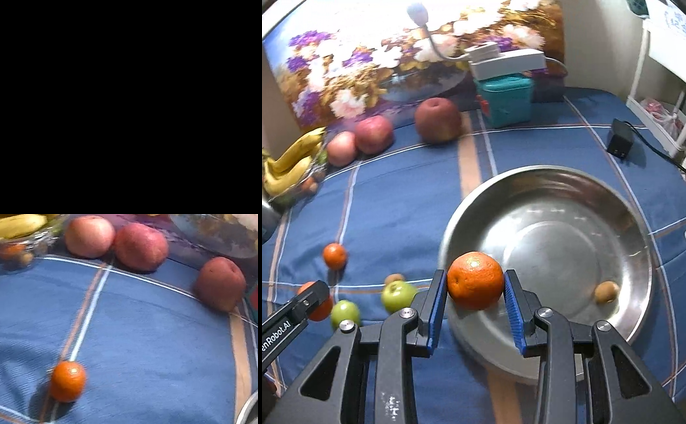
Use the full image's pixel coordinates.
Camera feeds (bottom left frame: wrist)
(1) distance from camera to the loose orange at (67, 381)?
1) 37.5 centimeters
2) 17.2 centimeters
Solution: 2
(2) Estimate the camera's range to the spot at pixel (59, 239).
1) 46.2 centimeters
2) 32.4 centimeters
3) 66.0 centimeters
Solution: 2
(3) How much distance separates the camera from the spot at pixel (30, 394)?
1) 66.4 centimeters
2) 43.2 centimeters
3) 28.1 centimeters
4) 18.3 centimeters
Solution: 4
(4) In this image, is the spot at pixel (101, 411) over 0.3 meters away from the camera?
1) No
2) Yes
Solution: 1
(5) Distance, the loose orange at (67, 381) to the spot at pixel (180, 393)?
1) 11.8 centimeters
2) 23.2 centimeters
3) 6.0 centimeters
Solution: 1
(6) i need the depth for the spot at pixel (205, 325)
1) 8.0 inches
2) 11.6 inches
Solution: 2
